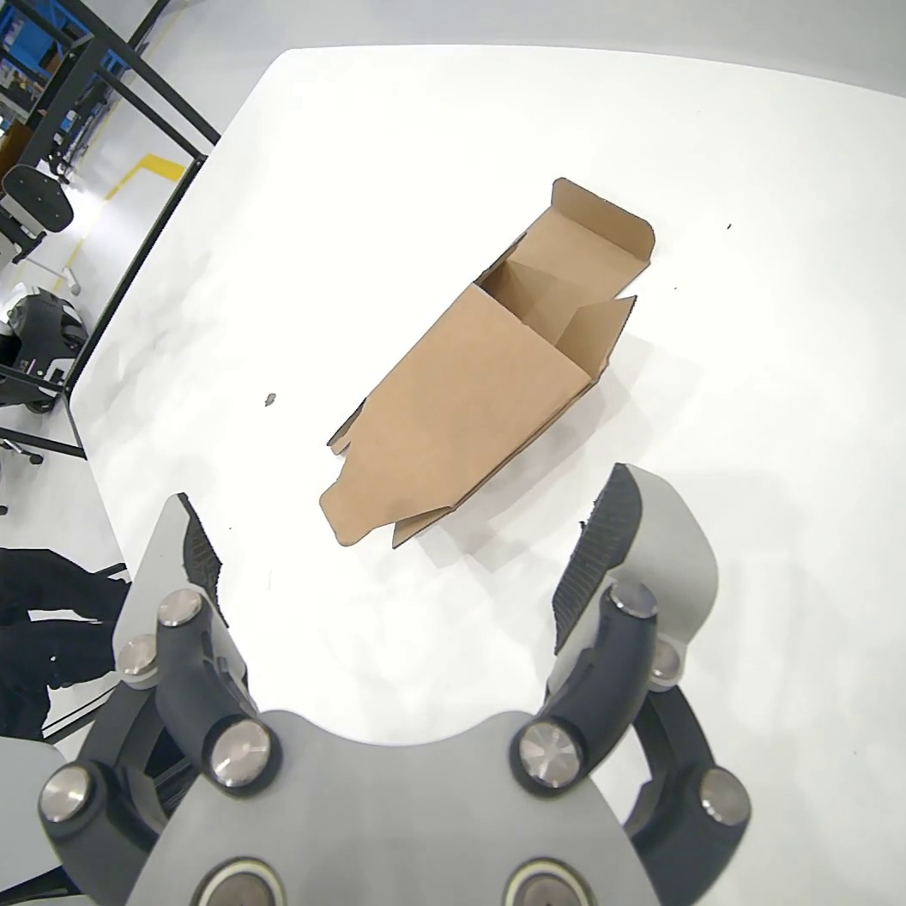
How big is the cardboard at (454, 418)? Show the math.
Actual size ≈ 24.3 cm
Edge pixels: (345, 544), (633, 215)
Size in pixels = √((633 − 345)² + (544 − 215)²) = 437 px
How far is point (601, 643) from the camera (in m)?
0.071
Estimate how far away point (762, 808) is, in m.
0.152
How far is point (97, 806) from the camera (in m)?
0.060
